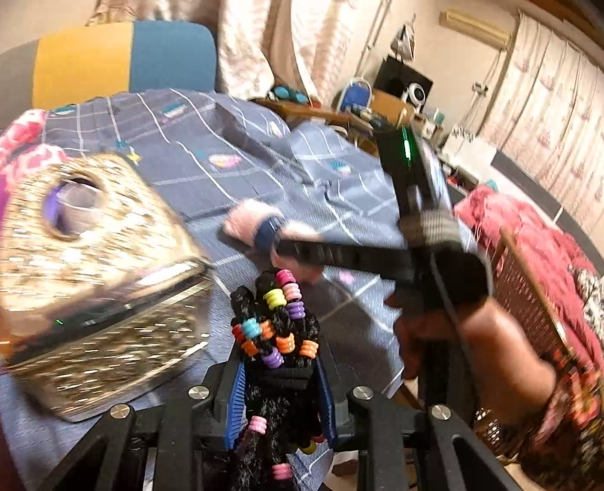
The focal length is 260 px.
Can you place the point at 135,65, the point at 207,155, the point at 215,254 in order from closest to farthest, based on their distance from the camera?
the point at 215,254 → the point at 207,155 → the point at 135,65

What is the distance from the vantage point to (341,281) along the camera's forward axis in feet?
0.930

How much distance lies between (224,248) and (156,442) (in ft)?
0.746

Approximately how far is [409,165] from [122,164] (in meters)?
0.195

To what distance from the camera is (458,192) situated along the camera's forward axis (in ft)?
7.526

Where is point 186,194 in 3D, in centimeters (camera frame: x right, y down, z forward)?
(-15.8, -7.4, 33.9)

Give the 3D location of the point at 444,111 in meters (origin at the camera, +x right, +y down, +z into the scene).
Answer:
(1.620, -1.536, 2.375)

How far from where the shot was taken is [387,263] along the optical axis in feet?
0.449

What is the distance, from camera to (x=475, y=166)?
230.2cm

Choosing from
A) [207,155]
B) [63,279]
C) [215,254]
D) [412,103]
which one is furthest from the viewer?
[412,103]

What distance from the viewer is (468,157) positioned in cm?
233.1

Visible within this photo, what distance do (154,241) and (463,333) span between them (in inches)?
6.50

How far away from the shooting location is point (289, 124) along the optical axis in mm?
1107

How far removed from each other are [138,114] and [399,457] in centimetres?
80.9

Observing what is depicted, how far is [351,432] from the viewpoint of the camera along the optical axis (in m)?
0.061

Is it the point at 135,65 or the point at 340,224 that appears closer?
the point at 340,224

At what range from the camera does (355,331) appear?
0.234 metres

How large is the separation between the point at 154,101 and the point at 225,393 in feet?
2.688

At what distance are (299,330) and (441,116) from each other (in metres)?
3.183

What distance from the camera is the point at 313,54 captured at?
1228 mm

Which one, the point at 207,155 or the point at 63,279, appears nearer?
the point at 63,279

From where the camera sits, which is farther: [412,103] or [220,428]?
[412,103]

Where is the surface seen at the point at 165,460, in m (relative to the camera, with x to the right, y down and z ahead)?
(-0.031, 0.049, 0.039)
